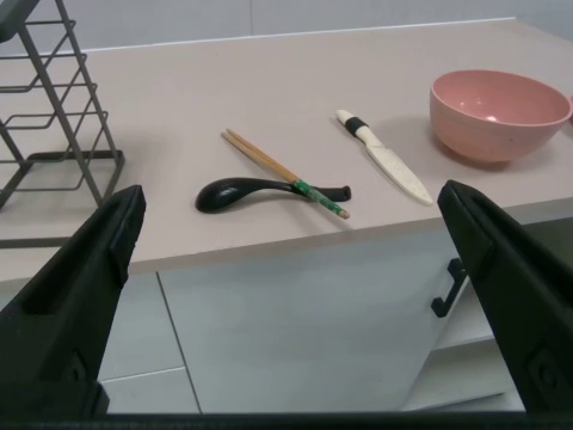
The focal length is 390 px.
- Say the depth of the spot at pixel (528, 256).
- around 3.8 inches
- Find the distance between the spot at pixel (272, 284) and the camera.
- around 17.3 inches
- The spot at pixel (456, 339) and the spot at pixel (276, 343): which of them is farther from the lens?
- the spot at pixel (456, 339)
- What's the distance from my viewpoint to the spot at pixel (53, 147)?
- around 19.5 inches
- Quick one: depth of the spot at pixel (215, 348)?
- around 19.9 inches
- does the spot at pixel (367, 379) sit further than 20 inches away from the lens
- yes
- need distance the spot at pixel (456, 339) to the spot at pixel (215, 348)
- around 17.3 inches
